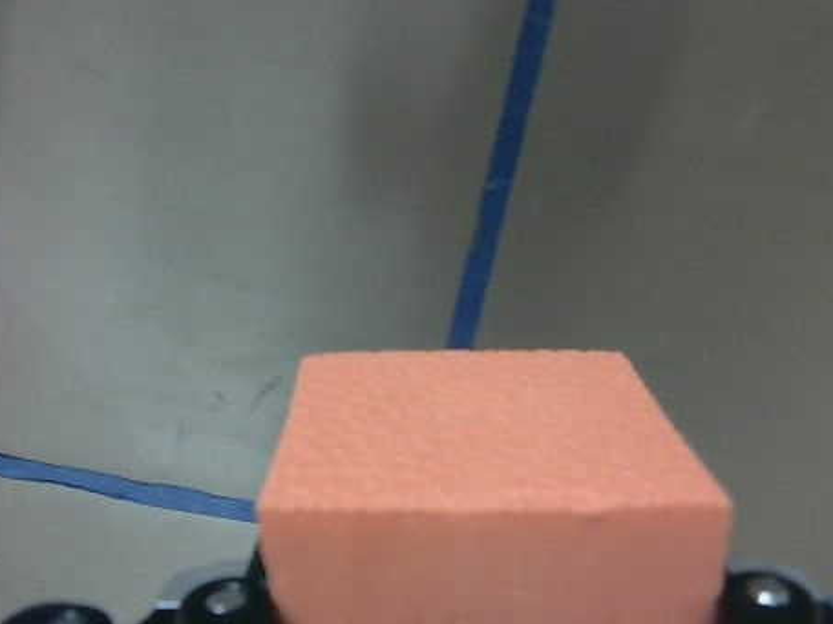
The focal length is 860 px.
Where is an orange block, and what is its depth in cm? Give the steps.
Location: (495, 535)
Opposite edges: (262, 546), (726, 546)
Size in pixels = 726 − 262 = 464 px
True size ≈ 5.8 cm
Depth = focal length × true size / size in pixels = 860 × 5.8 / 464 = 10.8 cm
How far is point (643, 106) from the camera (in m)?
0.30
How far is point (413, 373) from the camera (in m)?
0.14
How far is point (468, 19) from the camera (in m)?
0.29
